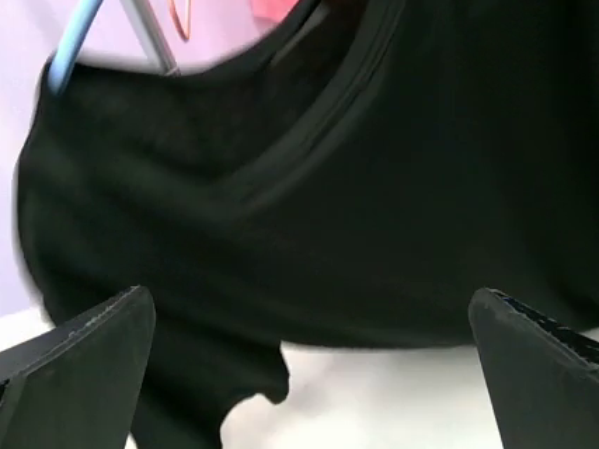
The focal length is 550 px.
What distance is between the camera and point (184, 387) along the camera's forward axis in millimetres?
330

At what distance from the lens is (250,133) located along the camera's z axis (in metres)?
0.239

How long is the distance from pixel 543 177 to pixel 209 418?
24.9cm

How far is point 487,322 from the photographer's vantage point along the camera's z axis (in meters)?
0.138

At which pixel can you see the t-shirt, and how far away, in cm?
(460, 132), 24.4 cm

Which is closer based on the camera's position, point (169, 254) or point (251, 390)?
point (169, 254)

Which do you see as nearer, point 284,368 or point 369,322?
point 369,322

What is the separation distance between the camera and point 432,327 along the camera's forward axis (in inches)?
12.69

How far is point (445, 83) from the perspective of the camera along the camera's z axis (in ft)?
0.746

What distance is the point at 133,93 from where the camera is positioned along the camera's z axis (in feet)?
0.768

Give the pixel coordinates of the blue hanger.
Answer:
(89, 3)

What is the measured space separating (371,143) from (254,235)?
69 millimetres

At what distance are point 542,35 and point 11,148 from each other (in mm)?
569

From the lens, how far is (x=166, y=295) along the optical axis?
11.10 inches

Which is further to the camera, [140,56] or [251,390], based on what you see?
[140,56]

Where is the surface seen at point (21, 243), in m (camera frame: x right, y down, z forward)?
(-0.127, 0.009, 0.255)

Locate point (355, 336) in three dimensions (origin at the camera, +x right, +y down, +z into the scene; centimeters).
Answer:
(3.3, 6.5, 31.8)

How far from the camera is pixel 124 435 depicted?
12.7 cm

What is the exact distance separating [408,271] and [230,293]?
0.095m
